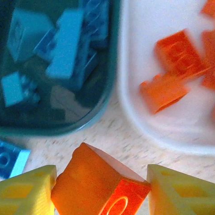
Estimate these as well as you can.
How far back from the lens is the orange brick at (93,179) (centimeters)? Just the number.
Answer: 7.7
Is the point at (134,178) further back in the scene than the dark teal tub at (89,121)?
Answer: No
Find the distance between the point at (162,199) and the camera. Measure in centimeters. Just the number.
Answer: 6.9
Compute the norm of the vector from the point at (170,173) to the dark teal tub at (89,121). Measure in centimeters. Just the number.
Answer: 6.1
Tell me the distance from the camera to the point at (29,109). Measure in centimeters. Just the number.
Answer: 19.1
